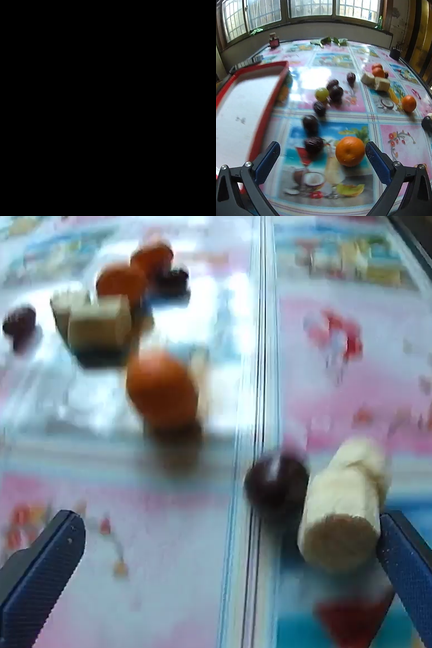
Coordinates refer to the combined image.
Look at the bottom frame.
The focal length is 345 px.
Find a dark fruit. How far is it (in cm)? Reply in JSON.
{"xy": [276, 484], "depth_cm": 12.9}
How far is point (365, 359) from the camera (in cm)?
19.8
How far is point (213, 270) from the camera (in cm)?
26.0
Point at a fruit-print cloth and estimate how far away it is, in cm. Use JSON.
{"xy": [371, 384], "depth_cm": 18.6}
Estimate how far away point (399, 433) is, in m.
0.167
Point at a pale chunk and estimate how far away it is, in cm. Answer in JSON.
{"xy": [342, 512], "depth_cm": 10.1}
